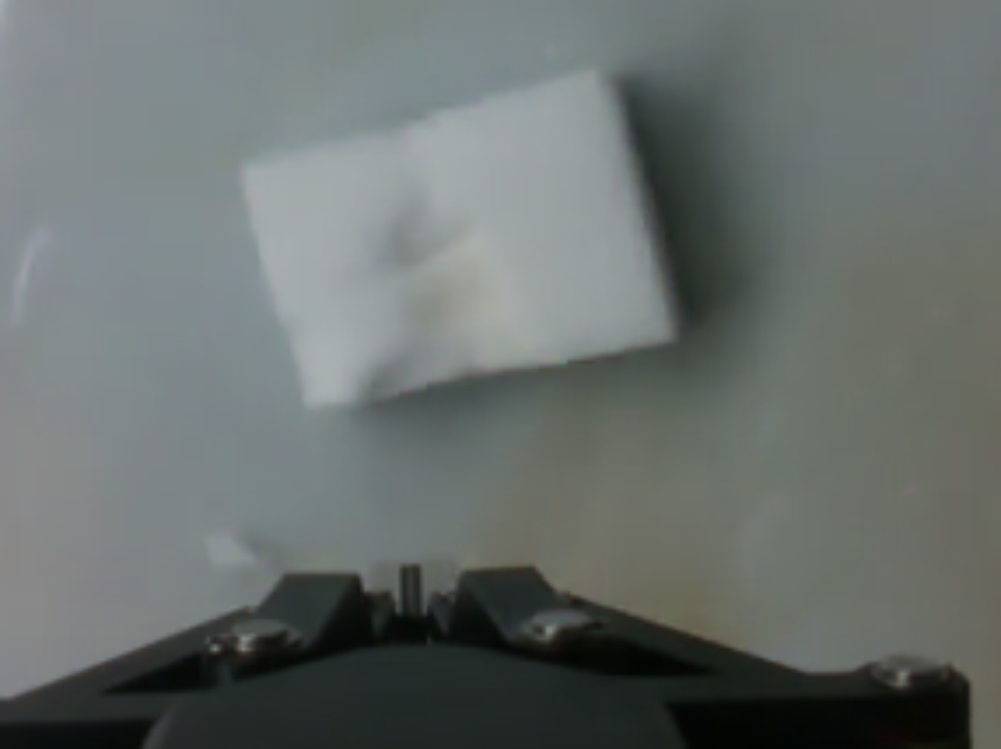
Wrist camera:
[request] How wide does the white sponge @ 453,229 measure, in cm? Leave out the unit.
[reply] 6.5
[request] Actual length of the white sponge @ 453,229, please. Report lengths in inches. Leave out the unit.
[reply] 3.9
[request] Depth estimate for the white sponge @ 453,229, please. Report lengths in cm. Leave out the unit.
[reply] 39.8
